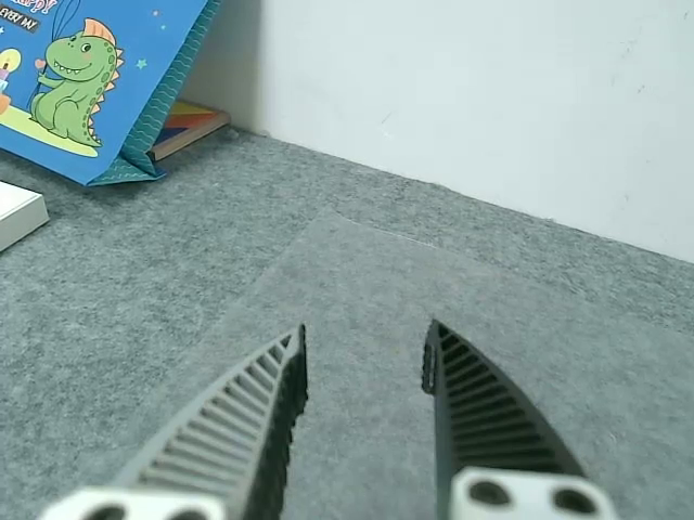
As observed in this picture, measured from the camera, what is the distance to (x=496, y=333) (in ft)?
1.068

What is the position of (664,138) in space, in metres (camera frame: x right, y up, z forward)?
(0.250, 0.096, 0.386)

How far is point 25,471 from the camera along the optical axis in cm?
21.5

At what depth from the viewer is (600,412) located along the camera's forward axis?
28.6 cm

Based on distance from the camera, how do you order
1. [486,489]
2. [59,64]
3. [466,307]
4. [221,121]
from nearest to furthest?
[486,489] → [466,307] → [59,64] → [221,121]

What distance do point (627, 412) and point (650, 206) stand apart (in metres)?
0.207

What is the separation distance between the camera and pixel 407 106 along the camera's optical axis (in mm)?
449

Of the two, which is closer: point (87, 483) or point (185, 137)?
point (87, 483)

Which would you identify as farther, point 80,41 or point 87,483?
point 80,41

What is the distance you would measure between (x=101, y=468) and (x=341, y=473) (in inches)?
4.30

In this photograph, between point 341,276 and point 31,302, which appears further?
point 341,276

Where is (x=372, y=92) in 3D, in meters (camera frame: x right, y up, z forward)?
(0.025, 0.155, 0.453)

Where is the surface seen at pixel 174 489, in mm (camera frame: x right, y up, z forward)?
(-27, -36, 78)

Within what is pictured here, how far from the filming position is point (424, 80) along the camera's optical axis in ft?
1.416

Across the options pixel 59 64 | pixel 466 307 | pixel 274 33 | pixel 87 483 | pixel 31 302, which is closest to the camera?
pixel 87 483

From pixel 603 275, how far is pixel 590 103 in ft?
0.454

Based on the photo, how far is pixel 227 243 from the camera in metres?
0.364

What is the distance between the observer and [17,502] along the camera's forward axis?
0.205 m

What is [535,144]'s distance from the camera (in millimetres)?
424

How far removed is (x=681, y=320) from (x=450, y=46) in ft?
0.914

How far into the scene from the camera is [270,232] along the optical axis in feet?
1.253

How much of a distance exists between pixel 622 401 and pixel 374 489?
6.53 inches

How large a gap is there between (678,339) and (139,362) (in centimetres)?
35.4
